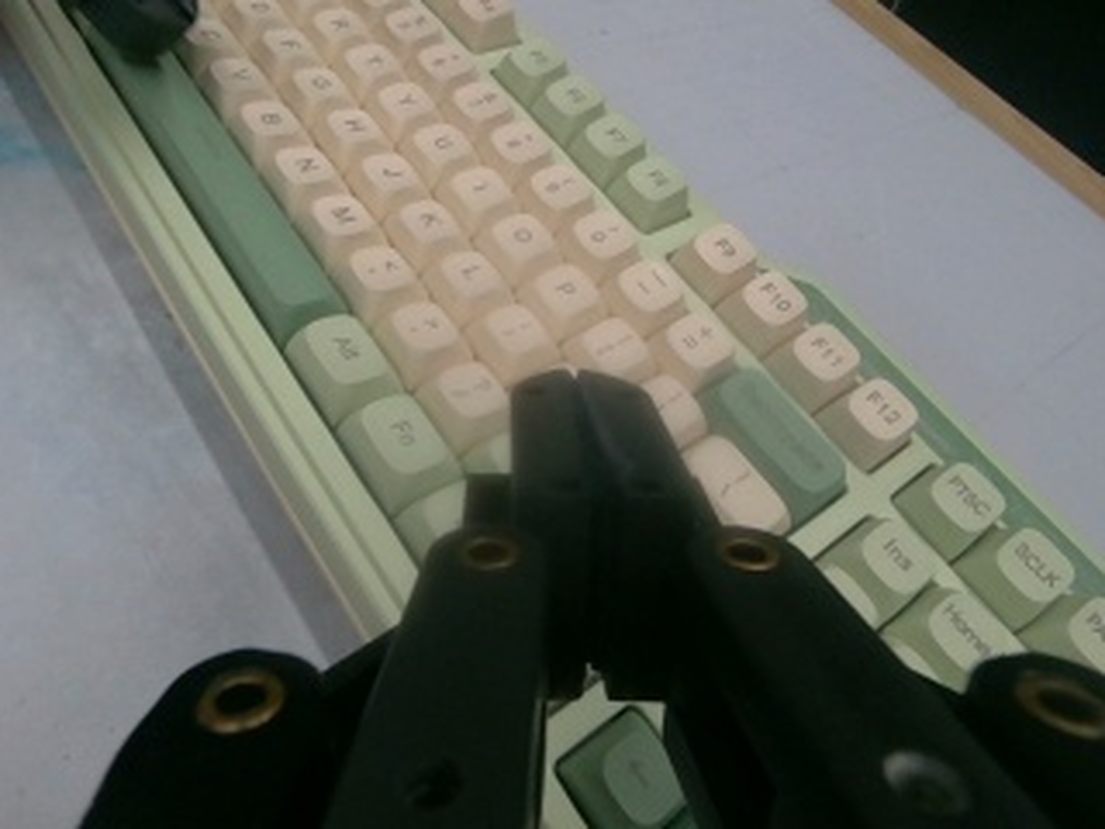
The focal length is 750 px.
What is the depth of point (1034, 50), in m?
1.44
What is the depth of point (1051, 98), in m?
1.43
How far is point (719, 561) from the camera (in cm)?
7.2
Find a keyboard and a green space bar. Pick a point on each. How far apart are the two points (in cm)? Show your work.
Keyboard: at (419, 233), depth ≈ 18.3 cm
Green space bar: at (267, 257), depth ≈ 17.0 cm
Difference across the image ≈ 3.4 cm
Depth difference = 18.3 - 17.0 = 1.3 cm
Straight-line distance = √(difference across the image² + depth difference²) = √(3.4² + 1.3²) = 3.6 cm
